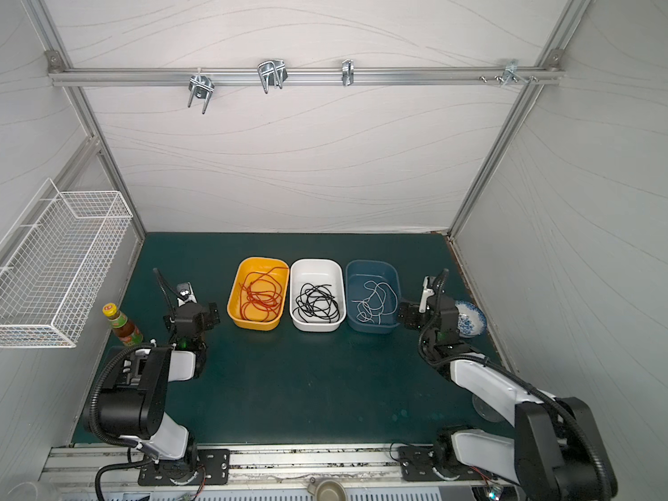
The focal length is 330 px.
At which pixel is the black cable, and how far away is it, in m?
(314, 301), 1.024 m
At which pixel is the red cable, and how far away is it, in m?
(262, 296), 1.056 m
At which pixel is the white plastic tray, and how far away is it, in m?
(318, 286), 1.067 m
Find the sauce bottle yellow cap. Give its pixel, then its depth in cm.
(125, 330), 85.6 cm
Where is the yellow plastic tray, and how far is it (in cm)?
(257, 293), 105.7 cm
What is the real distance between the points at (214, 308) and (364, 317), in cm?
44.4
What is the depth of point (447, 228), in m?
1.265
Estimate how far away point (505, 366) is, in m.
0.930
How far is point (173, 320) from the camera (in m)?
0.722
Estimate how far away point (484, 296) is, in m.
1.116
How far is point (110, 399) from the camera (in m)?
0.456
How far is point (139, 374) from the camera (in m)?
0.519
